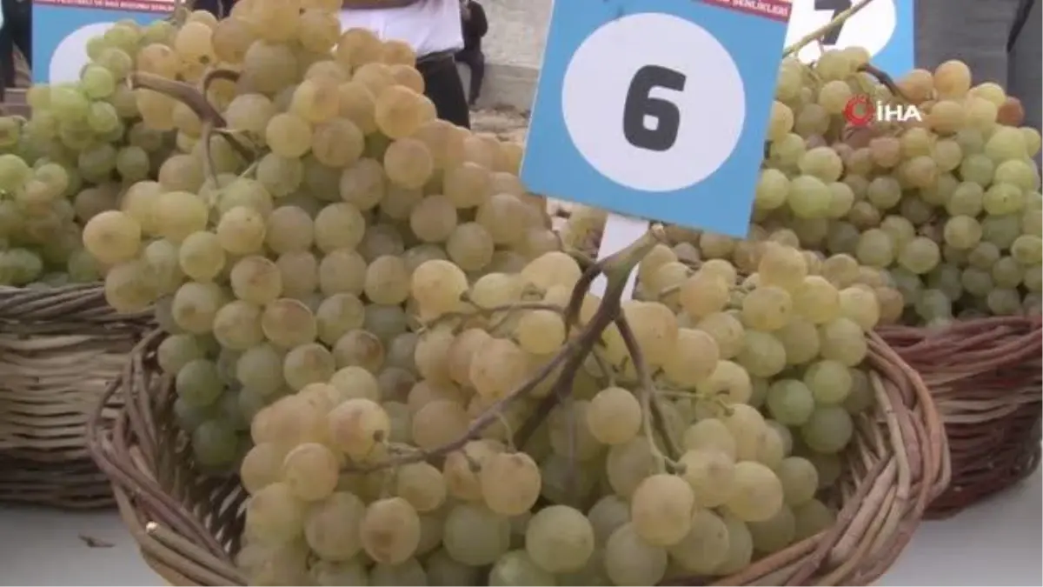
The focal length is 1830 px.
How far away from the viewer does the number 6 sit, in cm? 66.9 centimetres
Tell me how wide the green grape seen at (475, 535) is. Report lengths in cm. 2.1 centimetres
Depth of the green grape seen at (475, 535) from the viewer, in cm? 57.2 centimetres
How wide is the number 6, for grasping purposes, in cm? 2.1 centimetres
The number 6 — how long is it, in cm? 3.1 centimetres
What distance separates the green grape seen at (475, 535) from the number 6 seen at (652, 109), in cm? 18.3 centimetres
